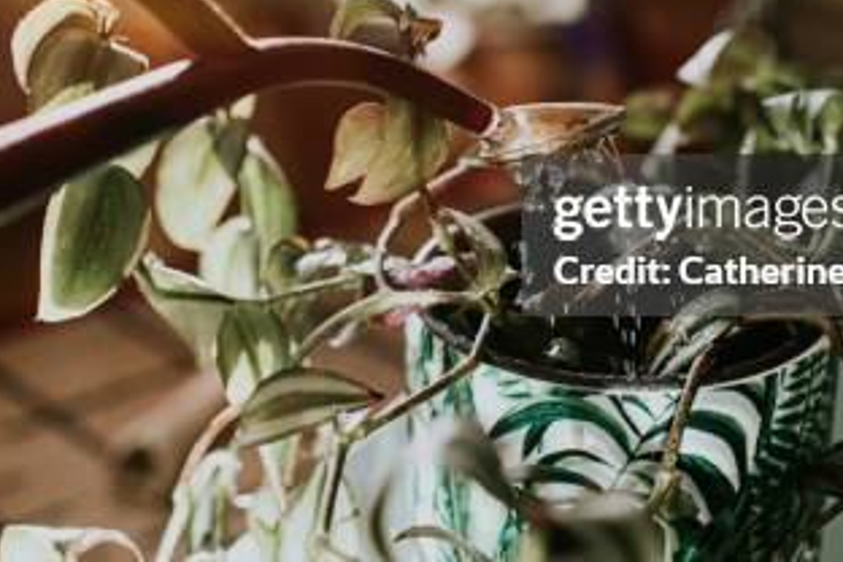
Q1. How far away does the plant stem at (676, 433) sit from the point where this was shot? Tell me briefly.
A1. The plant stem at (676, 433) is at a depth of 0.749 m.

